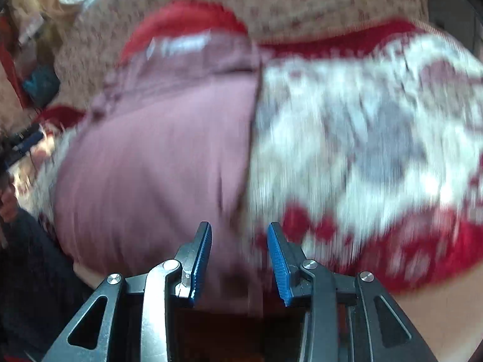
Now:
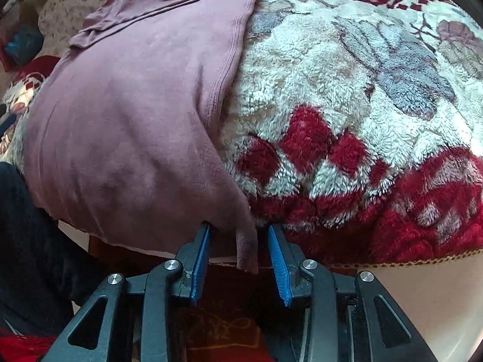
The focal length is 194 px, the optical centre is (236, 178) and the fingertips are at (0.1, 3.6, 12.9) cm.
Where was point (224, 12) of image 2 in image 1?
[231, 106]
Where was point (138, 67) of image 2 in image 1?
[166, 157]
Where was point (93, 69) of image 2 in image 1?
[122, 147]
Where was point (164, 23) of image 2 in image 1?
[180, 108]
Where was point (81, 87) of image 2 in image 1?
[113, 162]
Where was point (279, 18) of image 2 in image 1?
[276, 108]
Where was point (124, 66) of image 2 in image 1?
[153, 151]
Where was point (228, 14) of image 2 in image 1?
[234, 111]
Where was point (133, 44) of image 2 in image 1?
[156, 127]
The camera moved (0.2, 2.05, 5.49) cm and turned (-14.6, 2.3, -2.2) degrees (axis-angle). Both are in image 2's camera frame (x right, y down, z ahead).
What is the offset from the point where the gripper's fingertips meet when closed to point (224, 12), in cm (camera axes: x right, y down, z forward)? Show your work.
Same point in image 1: (231, 106)
Lens distortion: too large to triangulate
Depth by eye ≈ 14.3 cm
Right of the camera ≈ -1.2 cm
Down from the camera ≈ -17.0 cm
Offset = (right, down, depth) − fingertips = (-1.2, -17.0, 14.3) − (0.1, 3.6, 12.9) = (-1.3, -20.6, 1.4) cm
Would closing now pinch that exact spot? no
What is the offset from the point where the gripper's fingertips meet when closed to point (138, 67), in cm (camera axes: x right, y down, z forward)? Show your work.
Same point in image 1: (166, 157)
Lens distortion: too large to triangulate
Depth by eye ≈ 13.5 cm
Right of the camera ≈ -8.6 cm
Down from the camera ≈ -9.8 cm
Offset = (right, down, depth) − fingertips = (-8.6, -9.8, 13.5) − (0.1, 3.6, 12.9) = (-8.7, -13.4, 0.6) cm
Would closing now pinch that exact spot? no
